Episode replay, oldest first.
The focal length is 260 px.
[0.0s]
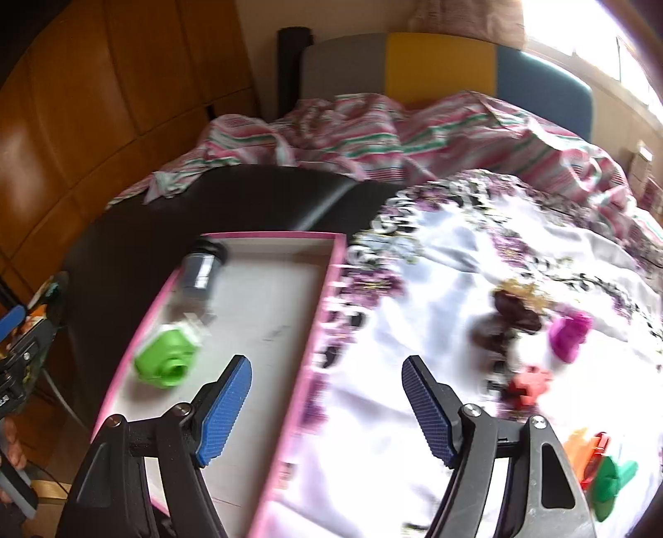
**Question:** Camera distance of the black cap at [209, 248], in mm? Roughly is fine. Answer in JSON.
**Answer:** {"result_mm": 256}

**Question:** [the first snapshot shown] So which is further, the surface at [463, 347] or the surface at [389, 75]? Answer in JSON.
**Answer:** {"result": "surface at [389, 75]"}

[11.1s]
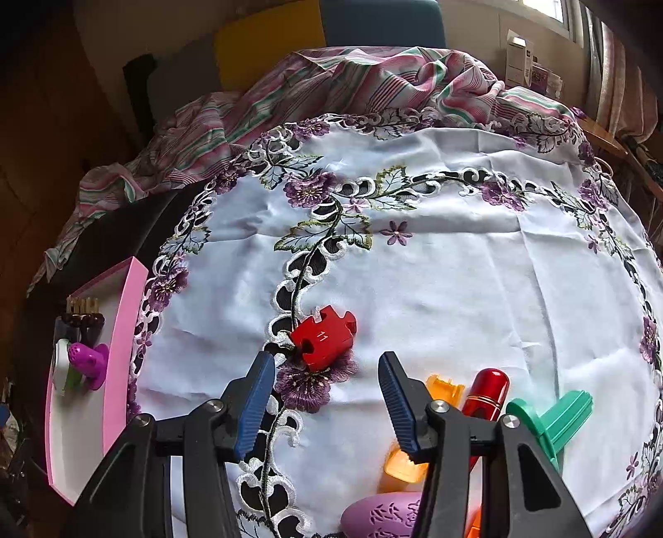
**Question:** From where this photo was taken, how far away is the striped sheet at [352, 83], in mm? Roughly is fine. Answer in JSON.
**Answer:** {"result_mm": 342}

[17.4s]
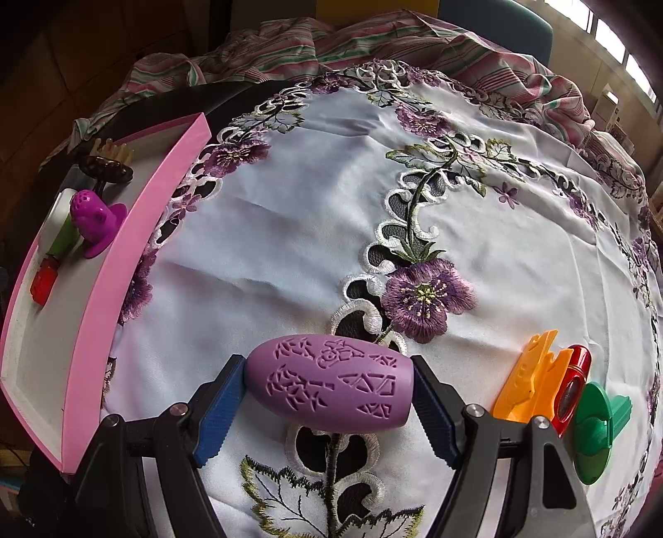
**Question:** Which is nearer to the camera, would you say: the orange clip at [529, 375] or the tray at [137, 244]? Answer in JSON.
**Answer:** {"result": "orange clip"}

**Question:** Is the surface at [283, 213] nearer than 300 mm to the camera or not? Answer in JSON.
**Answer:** {"result": true}

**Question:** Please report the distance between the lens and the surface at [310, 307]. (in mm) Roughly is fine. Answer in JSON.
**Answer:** {"result_mm": 131}

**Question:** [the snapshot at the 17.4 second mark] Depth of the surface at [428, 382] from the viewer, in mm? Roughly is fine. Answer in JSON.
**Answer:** {"result_mm": 87}

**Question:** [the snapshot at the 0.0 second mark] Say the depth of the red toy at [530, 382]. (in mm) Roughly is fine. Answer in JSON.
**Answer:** {"result_mm": 154}

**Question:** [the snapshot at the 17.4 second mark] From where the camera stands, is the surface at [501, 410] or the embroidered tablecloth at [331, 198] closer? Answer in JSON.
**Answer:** {"result": "surface at [501, 410]"}

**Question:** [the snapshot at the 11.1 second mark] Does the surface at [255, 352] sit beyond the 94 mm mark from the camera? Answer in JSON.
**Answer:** {"result": true}

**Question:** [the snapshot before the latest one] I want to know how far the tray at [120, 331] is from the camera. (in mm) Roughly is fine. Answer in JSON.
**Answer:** {"result_mm": 188}

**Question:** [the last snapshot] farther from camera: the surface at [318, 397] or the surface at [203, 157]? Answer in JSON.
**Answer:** {"result": "surface at [203, 157]"}

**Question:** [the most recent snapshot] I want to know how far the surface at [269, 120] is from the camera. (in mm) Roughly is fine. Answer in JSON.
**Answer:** {"result_mm": 215}

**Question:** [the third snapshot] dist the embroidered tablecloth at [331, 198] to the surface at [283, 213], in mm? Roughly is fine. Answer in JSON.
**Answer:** {"result_mm": 35}

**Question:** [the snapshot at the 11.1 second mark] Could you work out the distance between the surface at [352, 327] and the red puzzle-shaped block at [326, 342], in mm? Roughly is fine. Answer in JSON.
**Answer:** {"result_mm": 23}

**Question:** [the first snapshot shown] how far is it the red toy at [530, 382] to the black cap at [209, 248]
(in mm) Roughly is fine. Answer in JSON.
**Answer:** {"result_mm": 341}

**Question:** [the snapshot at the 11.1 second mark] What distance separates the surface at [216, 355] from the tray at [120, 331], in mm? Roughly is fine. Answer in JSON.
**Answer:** {"result_mm": 113}

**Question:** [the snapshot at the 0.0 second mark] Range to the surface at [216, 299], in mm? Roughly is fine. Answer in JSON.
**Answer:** {"result_mm": 264}

